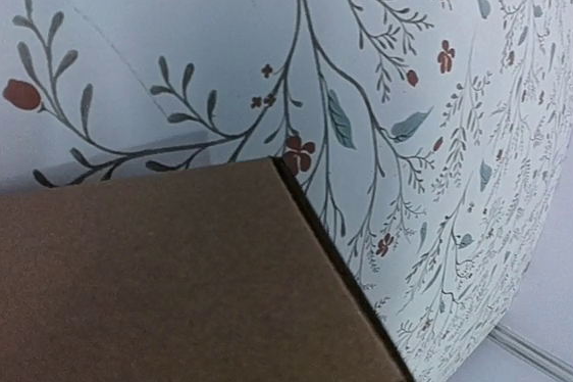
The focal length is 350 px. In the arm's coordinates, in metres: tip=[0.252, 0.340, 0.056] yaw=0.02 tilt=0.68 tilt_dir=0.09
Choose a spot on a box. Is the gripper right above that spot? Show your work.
Box: pixel (197, 279)
Going straight down, the gripper lands at: (242, 253)
Offset right in the image ≈ -0.032 m
Offset up in the image ≈ 0.045 m (measured parallel to the ground, though from here the point appears below the landing spot)
Image right, in the arm's axes = (cos(yaw), sin(yaw)) = (cos(0.02), sin(0.02)) = (1.000, 0.020)
Image up, in the arm's axes = (-sin(yaw), cos(yaw)) = (-0.020, 1.000)
Move = offset right * image right + offset up * image up = -0.032 * (1.000, 0.020) + 0.045 * (-0.020, 1.000) = (-0.033, 0.044) m
Target = tip + move = (0.252, 0.340) + (-0.033, 0.044) = (0.219, 0.384) m
Distance to move = sqrt((-0.033)^2 + 0.044^2) = 0.055 m
Lined up (within 0.02 m)? 0.055 >= 0.02, so no
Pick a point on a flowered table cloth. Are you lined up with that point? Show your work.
Flowered table cloth: pixel (392, 46)
Going straight down, the gripper lands at: (242, 253)
Offset right in the image ≈ 0.074 m
Offset up in the image ≈ 0.069 m
Image right, in the arm's axes = (cos(yaw), sin(yaw)) = (cos(0.02), sin(0.02)) = (1.000, 0.020)
Image up, in the arm's axes = (-sin(yaw), cos(yaw)) = (-0.020, 1.000)
Move = offset right * image right + offset up * image up = 0.074 * (1.000, 0.020) + 0.069 * (-0.020, 1.000) = (0.073, 0.070) m
Target = tip + move = (0.252, 0.340) + (0.073, 0.070) = (0.325, 0.410) m
Distance to move = sqrt(0.073^2 + 0.070^2) = 0.101 m
Lined up (within 0.02 m)? 0.101 >= 0.02, so no
